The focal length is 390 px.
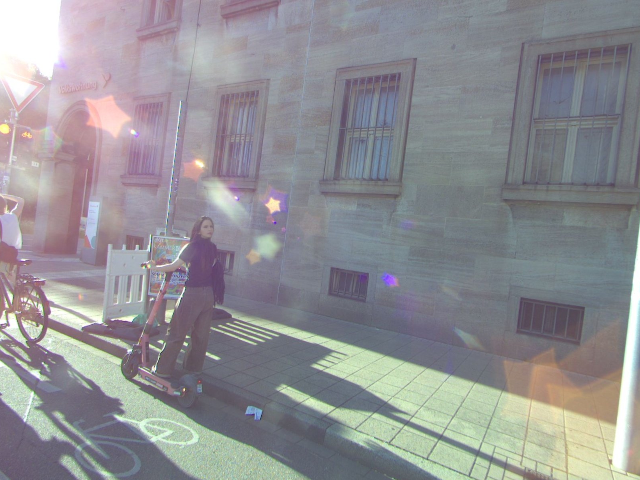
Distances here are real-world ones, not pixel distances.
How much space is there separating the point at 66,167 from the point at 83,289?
305 inches

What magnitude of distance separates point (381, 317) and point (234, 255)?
385 cm

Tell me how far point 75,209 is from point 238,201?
885 centimetres

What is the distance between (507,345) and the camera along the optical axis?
6105mm

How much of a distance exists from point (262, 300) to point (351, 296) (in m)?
2.10

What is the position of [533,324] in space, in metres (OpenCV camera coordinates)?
(3.25, 1.24, 6.06)

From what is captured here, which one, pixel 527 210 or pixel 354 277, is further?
pixel 354 277

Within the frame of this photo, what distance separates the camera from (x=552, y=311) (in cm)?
602

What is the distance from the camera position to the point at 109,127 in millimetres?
11924

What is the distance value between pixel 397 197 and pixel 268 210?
9.62 feet

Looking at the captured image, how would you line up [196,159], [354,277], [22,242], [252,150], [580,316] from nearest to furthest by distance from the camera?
[22,242] < [580,316] < [354,277] < [252,150] < [196,159]

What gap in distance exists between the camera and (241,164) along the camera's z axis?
956 cm

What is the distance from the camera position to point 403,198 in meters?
7.15

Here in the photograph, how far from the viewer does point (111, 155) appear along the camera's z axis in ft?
38.8

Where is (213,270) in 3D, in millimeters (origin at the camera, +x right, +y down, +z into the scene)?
(-1100, 304, 4031)

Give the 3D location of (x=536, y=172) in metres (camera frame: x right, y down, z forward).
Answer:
(3.44, -1.03, 6.38)

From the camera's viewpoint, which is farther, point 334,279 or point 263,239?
point 263,239

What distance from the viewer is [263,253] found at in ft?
28.4

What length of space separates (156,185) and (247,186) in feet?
10.6

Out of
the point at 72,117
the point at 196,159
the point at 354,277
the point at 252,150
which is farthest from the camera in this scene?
the point at 72,117

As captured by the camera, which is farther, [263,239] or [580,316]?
[263,239]

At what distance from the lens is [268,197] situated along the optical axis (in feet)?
28.5

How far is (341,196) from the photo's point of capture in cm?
777
